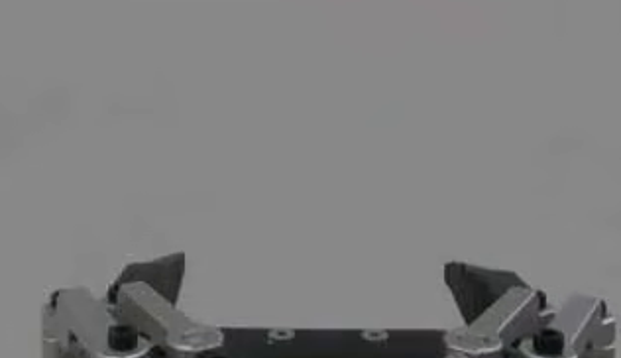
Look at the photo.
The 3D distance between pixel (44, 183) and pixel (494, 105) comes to thirty-eight centimetres.
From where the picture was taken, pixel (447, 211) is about fifty-six centimetres away.
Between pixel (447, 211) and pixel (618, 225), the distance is seventeen centimetres.
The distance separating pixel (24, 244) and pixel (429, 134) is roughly thirty-four centimetres.
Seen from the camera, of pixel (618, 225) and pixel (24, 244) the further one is pixel (618, 225).
